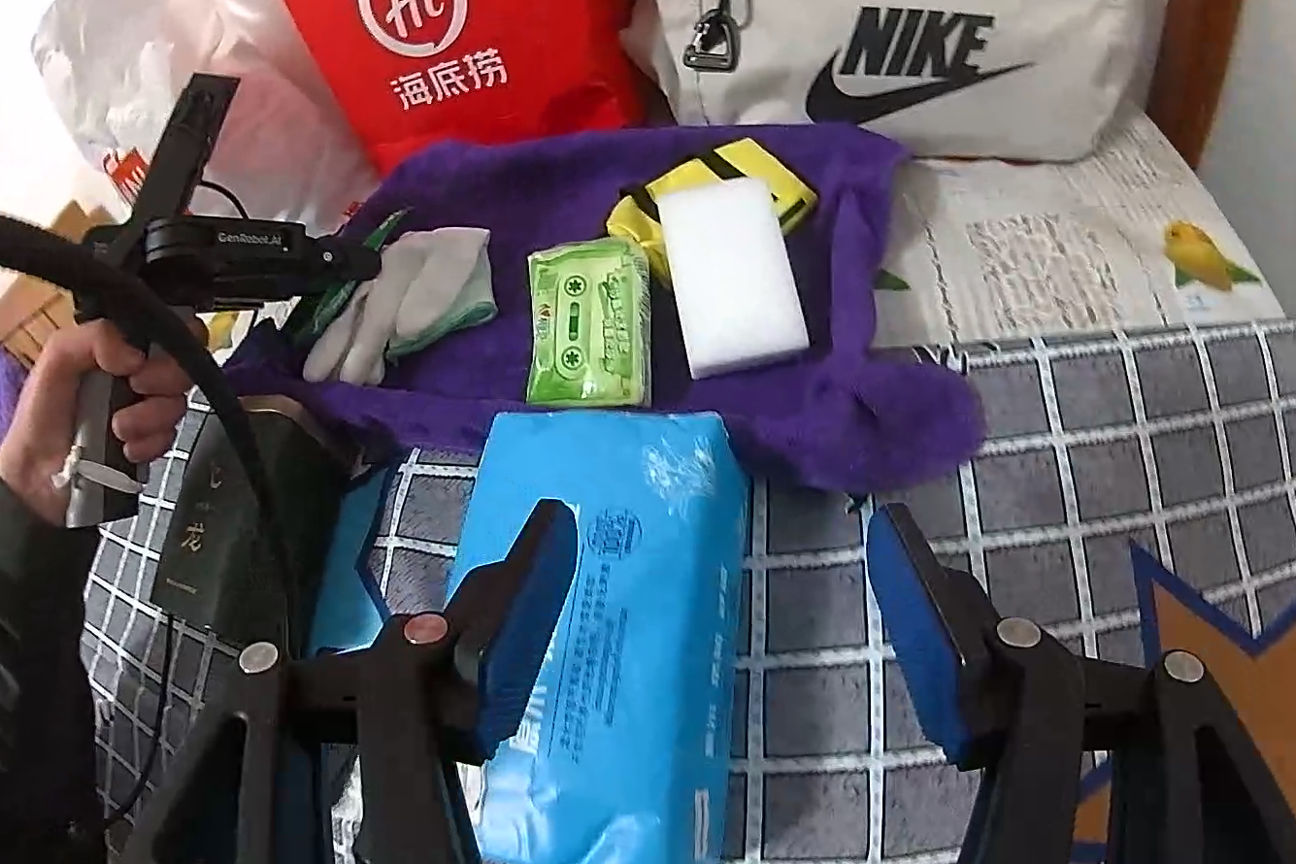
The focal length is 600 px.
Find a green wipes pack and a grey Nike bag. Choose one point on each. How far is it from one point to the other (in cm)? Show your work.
Green wipes pack: at (589, 322), depth: about 24.8 cm
Grey Nike bag: at (905, 12), depth: about 28.4 cm
Offset across the image: about 24.0 cm
Depth offset = 28.4 - 24.8 = 3.6 cm
Straight-line distance = sqrt(offset across the image^2 + depth offset^2) = sqrt(24.0^2 + 3.6^2) = 24.3 cm
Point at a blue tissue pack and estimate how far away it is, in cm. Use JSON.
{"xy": [633, 652], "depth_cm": 14.8}
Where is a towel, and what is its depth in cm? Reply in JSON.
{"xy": [808, 400], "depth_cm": 22.2}
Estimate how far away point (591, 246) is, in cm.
26.0
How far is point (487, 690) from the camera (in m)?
0.067
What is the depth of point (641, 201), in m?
0.313
